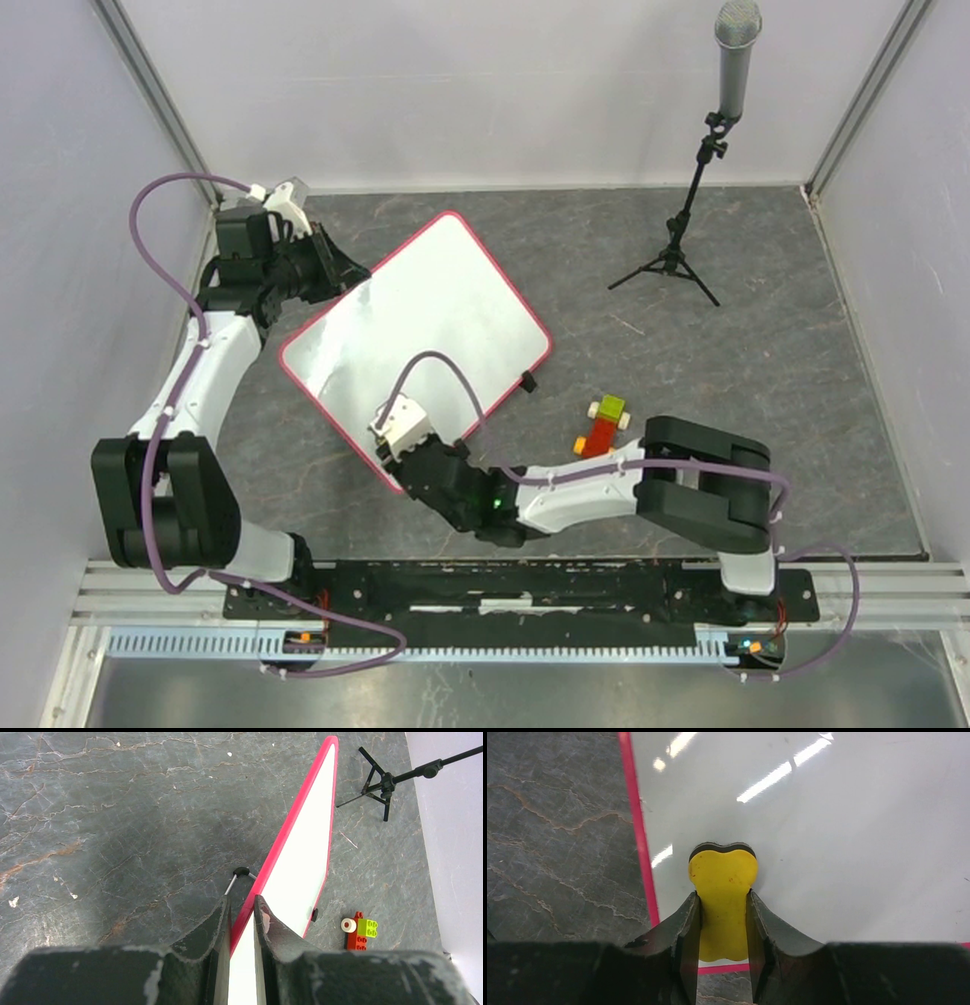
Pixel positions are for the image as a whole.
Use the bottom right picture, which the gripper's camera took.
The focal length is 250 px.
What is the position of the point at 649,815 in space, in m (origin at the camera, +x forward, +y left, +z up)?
(0.137, 0.043, 0.030)

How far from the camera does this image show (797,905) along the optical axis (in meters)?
0.17

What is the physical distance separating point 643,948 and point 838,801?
5.07 inches

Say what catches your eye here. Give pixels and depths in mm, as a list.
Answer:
- yellow eraser (723, 871): 135 mm

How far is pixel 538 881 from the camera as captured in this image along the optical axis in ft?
0.71

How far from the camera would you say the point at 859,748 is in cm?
13.2

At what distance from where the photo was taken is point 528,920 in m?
0.21

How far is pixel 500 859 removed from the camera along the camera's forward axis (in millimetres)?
223

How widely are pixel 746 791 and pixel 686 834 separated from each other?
0.04 m

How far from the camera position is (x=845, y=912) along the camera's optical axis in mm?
169

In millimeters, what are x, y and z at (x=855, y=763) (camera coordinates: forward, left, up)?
(134, -70, 58)

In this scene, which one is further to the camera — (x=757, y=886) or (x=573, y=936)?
(x=573, y=936)

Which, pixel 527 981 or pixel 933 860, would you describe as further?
pixel 933 860

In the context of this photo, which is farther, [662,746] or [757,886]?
[757,886]

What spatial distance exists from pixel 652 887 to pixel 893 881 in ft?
0.52

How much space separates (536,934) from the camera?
20.4 centimetres

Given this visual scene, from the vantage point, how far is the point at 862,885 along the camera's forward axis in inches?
6.37

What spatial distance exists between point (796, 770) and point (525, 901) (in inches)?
9.51
